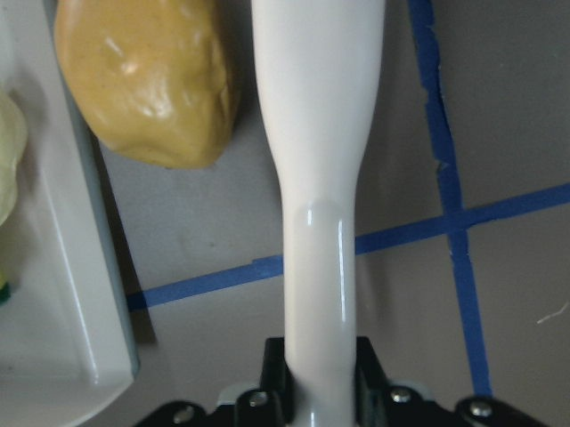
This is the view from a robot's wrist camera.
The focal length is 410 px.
### Compare the depth of the surface at <553, 309> and the surface at <293, 110>; which is closer to the camera?
surface at <293, 110>

### From the camera, how far is the surface at <323, 103> (mm)? Leave out the unit.
128

### please estimate depth for the surface at <199, 268>
(Unit: mm) Leave out the unit.
209

### Tell me how far into the scene the surface at <12, 406> sits, measured from the camera. (Unit: mm) Leave out the unit.
228

### Give the 3D distance separating the surface at <293, 110> and the surface at <540, 164>. (Unit: mm) Leave out the unit.
132

### Estimate how far from the lens the surface at <38, 263> is. (Unit: mm) Leave out the unit.
209

### depth from camera for the surface at <540, 164>
(Unit: mm) Leave out the unit.
192

### I want to know how far the surface at <38, 263> is from the surface at <323, 103>. (Unit: mm) Leave out the unit.
170

